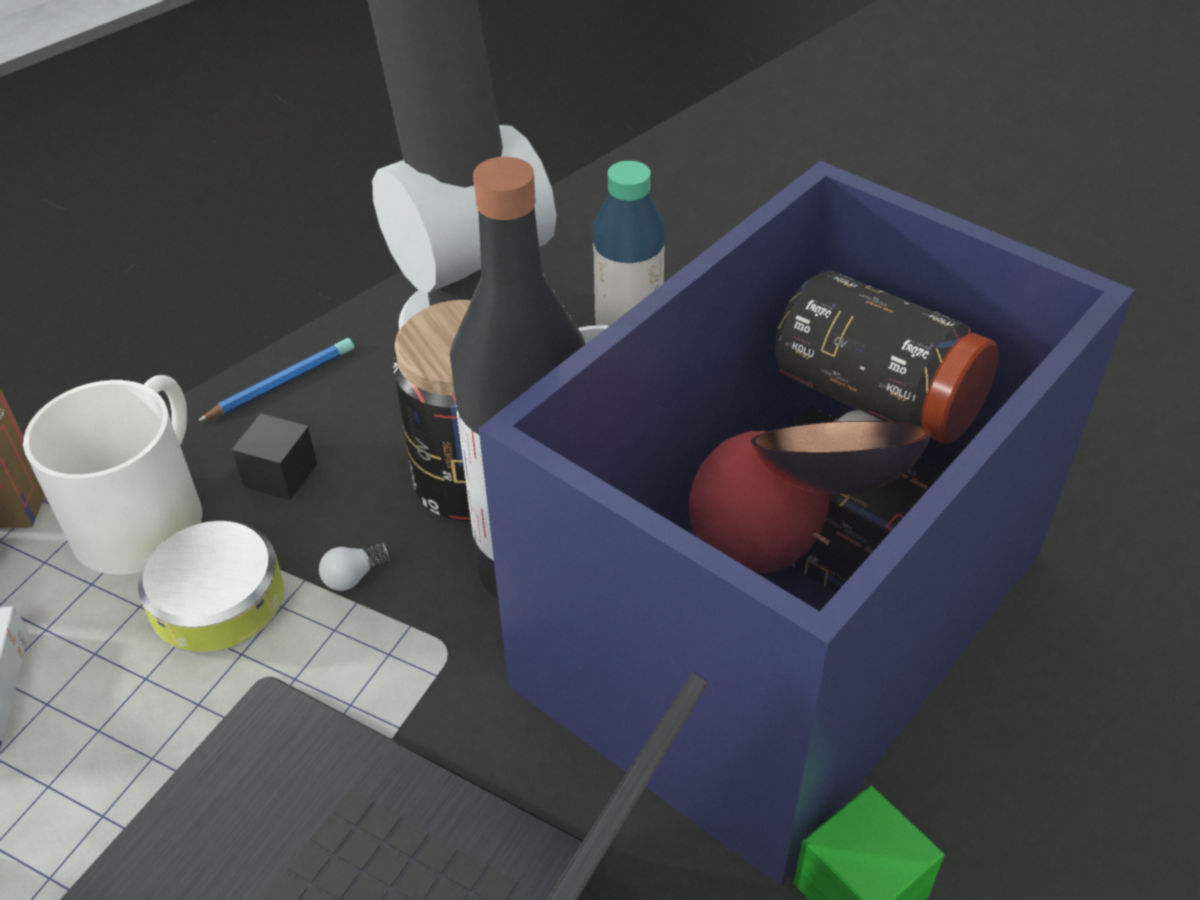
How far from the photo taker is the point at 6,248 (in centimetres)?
110.4

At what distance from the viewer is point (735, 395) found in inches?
31.84

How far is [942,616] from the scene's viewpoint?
2.245 ft

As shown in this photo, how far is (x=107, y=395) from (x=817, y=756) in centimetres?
52.1

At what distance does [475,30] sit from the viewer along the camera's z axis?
2.659ft

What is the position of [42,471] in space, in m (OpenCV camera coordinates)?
(-0.341, 0.013, 0.777)

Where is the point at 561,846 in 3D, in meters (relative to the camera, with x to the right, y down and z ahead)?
(-0.021, 0.214, 0.686)

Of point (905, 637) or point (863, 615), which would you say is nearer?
point (863, 615)

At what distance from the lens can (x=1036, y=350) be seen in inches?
28.89

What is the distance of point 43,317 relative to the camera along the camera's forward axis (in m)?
1.165

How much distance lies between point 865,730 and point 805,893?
0.309 feet

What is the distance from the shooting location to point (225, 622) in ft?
2.538

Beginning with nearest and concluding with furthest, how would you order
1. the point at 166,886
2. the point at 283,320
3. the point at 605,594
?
the point at 605,594 → the point at 166,886 → the point at 283,320

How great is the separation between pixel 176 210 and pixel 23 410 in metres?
0.237

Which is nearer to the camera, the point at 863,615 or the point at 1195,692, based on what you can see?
the point at 863,615

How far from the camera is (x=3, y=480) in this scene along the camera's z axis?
2.735ft

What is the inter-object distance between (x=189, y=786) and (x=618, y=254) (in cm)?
45.8
